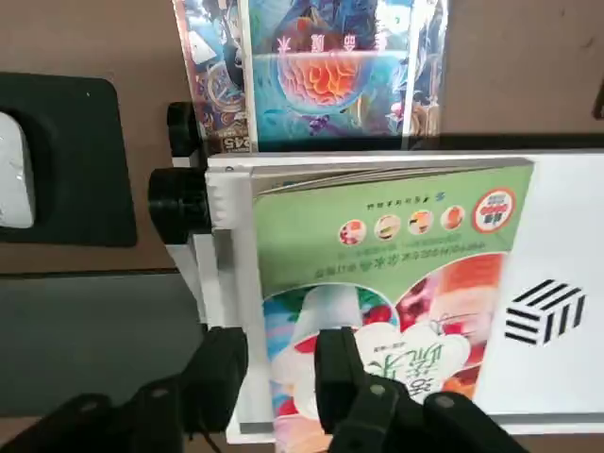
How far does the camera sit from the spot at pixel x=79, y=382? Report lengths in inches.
17.5 inches
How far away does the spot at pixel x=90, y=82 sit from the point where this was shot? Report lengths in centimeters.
30.4 centimeters
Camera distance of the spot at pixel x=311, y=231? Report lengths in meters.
0.196 meters
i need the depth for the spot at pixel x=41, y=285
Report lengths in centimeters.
38.1 centimeters
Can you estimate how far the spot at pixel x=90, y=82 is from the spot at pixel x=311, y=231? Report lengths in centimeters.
24.8 centimeters
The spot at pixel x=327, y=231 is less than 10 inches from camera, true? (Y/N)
Y
